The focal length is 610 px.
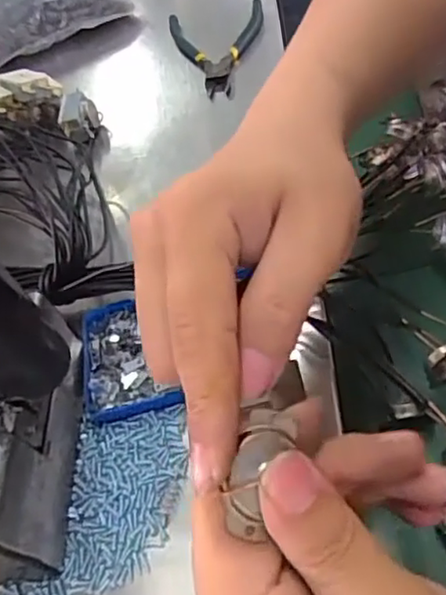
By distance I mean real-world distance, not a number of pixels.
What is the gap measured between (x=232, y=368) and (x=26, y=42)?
521 millimetres

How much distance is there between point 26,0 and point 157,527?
49.7 centimetres

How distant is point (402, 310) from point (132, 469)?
17.6 centimetres

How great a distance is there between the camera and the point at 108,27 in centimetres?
58.9

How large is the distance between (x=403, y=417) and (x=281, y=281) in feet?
0.571

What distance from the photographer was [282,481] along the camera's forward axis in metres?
0.179

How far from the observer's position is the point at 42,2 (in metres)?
0.561

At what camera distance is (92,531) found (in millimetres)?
343

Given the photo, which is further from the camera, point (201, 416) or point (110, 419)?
point (110, 419)

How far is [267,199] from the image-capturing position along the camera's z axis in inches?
7.95

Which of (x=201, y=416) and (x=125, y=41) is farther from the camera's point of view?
(x=125, y=41)

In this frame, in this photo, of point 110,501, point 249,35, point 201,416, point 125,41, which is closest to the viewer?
point 201,416

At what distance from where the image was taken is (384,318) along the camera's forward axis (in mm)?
360

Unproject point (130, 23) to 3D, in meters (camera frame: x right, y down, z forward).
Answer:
(-0.095, -0.279, 0.590)

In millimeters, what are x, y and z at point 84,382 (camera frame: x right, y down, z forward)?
(-83, 50, 382)

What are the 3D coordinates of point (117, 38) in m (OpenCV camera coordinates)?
(-0.109, -0.267, 0.601)

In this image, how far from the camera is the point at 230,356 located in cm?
18.5

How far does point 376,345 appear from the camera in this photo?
1.181 ft

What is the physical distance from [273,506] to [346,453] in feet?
0.101

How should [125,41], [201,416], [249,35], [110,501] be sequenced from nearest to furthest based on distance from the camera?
1. [201,416]
2. [110,501]
3. [249,35]
4. [125,41]

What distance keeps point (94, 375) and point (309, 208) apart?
0.221 meters

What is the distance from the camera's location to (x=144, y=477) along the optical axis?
1.153 ft

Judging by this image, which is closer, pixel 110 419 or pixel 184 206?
pixel 184 206
